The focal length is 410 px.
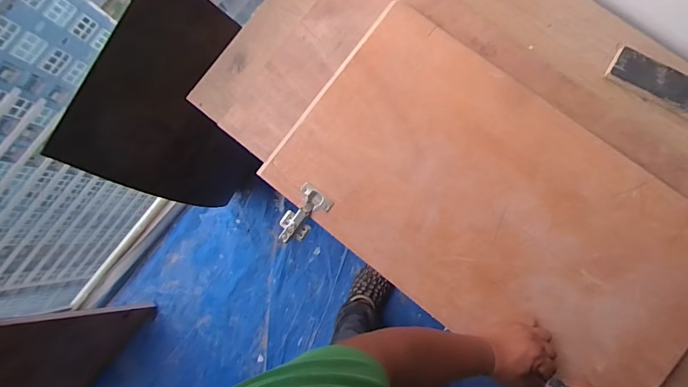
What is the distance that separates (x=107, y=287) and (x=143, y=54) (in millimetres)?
1012

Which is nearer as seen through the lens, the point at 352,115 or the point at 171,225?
the point at 352,115

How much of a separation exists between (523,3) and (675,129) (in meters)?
0.340

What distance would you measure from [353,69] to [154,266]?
110.9cm

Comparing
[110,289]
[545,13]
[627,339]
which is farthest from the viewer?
[110,289]

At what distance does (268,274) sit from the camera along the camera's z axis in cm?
138.5

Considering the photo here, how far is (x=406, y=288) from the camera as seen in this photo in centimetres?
68.8

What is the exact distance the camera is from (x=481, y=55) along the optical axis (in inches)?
28.59

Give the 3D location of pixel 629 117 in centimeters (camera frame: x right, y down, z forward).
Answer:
(49.4, -13.1, 70.4)

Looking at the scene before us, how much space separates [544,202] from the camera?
0.681 meters

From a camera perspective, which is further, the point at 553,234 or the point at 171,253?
the point at 171,253

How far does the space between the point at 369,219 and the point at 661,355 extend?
0.502 m

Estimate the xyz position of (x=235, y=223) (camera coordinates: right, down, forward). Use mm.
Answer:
(-375, 105, 1411)

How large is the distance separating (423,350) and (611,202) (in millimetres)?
409

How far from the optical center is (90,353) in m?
1.255

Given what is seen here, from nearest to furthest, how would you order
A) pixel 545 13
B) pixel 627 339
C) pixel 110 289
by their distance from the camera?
pixel 627 339 → pixel 545 13 → pixel 110 289

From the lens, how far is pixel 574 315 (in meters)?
0.664

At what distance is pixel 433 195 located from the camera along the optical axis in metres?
0.699

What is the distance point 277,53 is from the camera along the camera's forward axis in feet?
2.530

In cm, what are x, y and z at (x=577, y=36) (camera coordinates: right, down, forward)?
(41.7, -28.1, 72.9)

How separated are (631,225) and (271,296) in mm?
1045

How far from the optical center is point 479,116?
2.291 feet

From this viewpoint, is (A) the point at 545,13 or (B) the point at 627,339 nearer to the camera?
(B) the point at 627,339
